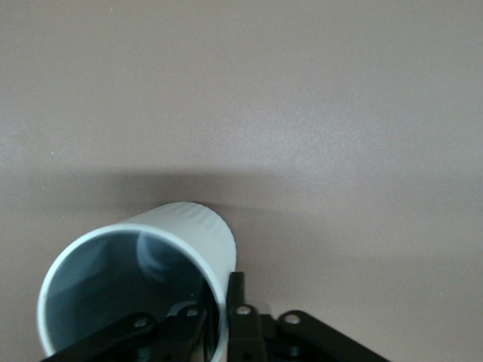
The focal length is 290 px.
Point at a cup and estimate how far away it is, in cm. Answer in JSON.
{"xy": [148, 263], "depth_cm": 21.0}
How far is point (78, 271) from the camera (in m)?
0.150
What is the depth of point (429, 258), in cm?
21.8
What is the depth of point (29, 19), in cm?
20.7
